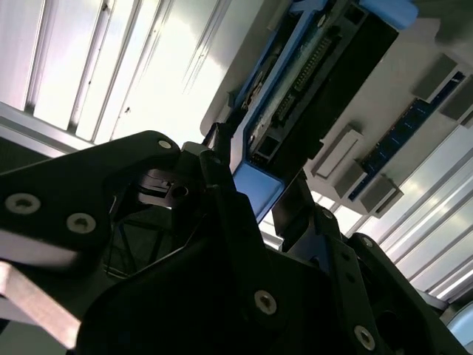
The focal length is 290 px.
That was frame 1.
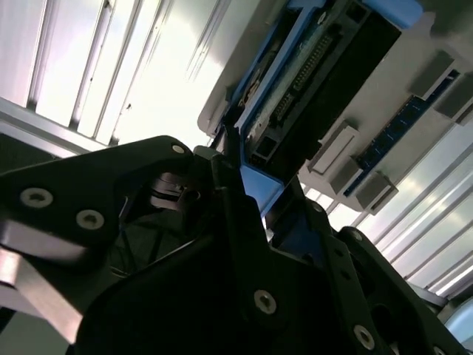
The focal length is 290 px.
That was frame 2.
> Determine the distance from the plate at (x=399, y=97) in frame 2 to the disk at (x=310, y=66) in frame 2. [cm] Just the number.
19.9
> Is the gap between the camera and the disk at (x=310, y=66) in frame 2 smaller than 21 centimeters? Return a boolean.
true
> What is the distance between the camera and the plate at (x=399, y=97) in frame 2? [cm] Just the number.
26.1
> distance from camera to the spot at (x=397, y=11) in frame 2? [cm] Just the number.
9.2
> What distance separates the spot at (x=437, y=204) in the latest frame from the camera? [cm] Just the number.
32.8
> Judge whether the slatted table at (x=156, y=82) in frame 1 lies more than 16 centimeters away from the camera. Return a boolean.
true
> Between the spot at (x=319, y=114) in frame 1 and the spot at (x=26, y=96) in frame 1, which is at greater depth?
spot at (x=26, y=96) in frame 1
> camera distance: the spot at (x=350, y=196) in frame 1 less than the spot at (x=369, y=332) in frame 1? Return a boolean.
false
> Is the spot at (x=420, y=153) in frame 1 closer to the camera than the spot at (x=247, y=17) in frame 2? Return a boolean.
false
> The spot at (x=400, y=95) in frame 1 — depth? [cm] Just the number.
25.5
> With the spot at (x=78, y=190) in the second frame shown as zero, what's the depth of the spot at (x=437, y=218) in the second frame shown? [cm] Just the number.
26.7
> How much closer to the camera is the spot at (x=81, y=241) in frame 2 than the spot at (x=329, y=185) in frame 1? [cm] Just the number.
24.0
